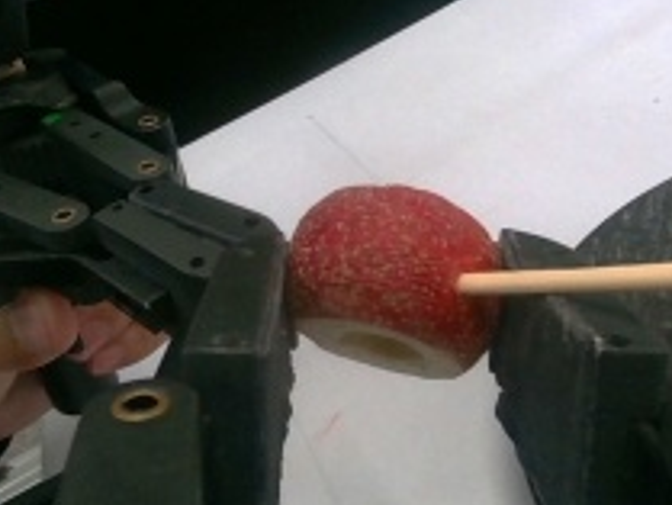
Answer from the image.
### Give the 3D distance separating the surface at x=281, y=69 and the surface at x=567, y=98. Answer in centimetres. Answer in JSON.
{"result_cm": 57.8}

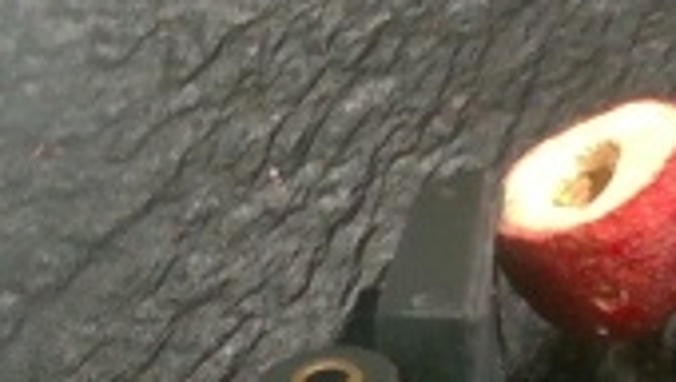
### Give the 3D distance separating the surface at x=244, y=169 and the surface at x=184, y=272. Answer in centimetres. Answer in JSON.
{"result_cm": 2.0}

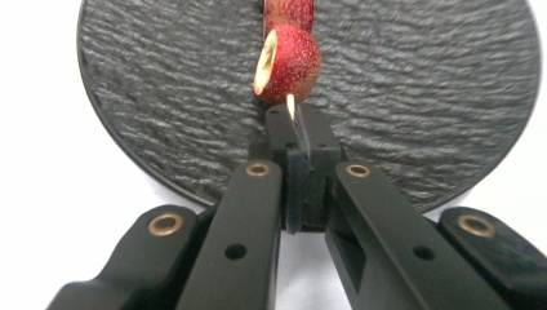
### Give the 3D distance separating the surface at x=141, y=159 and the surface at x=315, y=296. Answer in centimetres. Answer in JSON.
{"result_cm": 8.3}

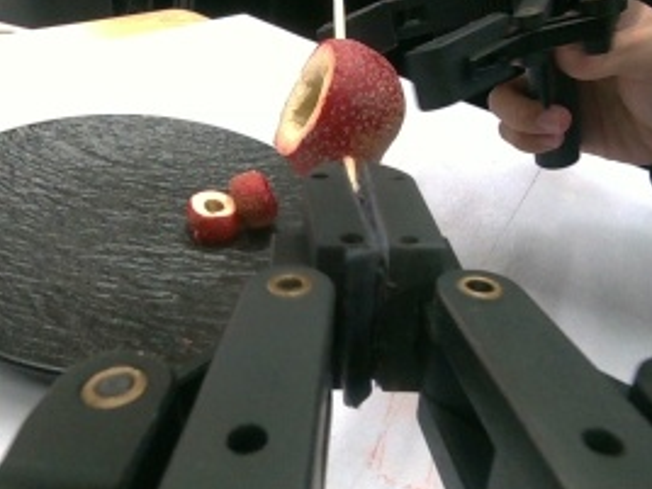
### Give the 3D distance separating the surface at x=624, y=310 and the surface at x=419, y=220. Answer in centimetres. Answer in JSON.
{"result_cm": 27.8}

